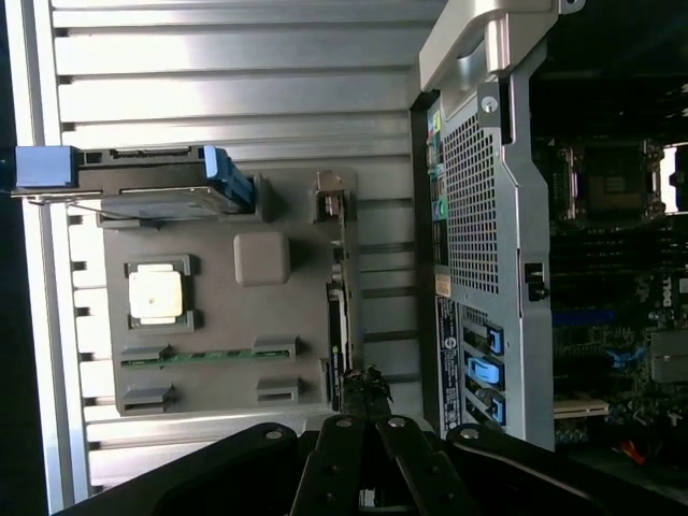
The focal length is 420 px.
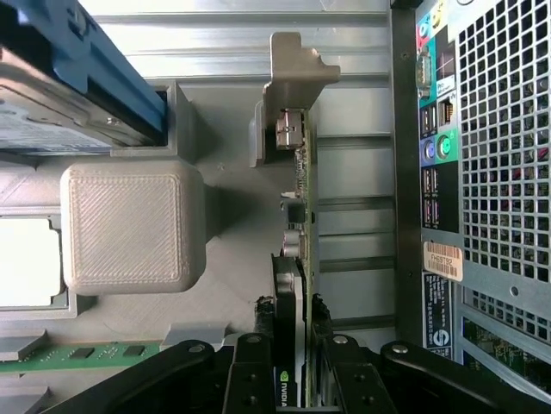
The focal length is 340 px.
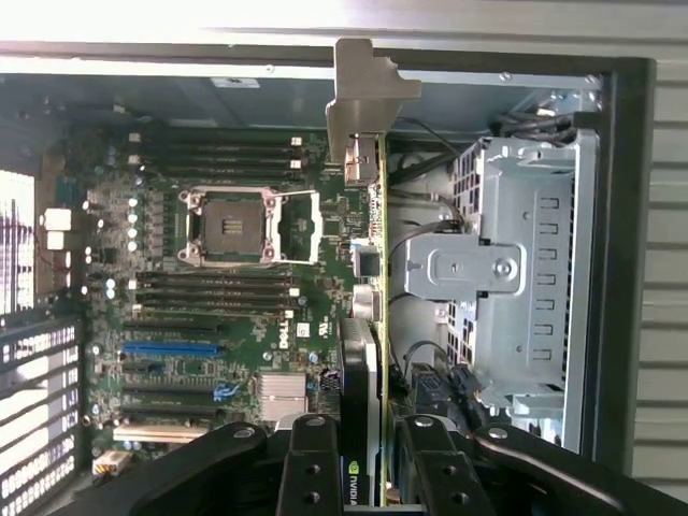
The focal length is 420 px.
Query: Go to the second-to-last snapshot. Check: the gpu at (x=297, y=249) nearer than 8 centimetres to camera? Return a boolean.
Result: False
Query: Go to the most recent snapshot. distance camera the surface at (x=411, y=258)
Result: I'd estimate 31.5 centimetres.
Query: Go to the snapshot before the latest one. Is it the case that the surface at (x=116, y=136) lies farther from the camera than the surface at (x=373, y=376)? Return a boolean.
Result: True
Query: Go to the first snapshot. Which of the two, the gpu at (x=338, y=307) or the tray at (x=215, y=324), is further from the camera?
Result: The tray is deeper.
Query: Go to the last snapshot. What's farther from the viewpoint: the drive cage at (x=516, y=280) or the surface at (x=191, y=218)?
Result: The surface at (x=191, y=218) is the farther one.
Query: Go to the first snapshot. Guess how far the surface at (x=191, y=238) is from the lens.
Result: Around 36.1 centimetres.
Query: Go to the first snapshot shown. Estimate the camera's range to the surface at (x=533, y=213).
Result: That's 21.4 centimetres.
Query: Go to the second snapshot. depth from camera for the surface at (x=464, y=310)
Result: Maybe 19.9 centimetres.
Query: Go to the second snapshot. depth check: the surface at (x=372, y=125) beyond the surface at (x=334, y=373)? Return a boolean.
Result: True
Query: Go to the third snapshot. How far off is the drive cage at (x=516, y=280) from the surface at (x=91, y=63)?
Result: Somewhere around 31.3 centimetres.
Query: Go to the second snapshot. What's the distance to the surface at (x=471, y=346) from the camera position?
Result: 19.4 centimetres from the camera.
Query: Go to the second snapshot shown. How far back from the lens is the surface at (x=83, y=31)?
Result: 8.8 centimetres or so.
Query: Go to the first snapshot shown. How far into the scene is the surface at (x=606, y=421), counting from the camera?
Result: 37.2 centimetres or so.
